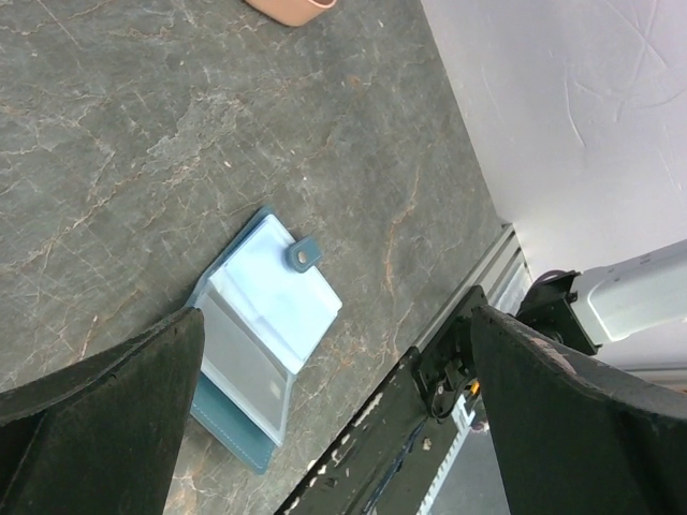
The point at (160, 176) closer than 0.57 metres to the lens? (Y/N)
Y
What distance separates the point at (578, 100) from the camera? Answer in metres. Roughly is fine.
0.64 metres
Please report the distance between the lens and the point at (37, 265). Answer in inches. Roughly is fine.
9 inches
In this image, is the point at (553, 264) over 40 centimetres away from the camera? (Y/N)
Y
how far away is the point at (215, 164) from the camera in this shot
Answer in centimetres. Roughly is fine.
33 centimetres
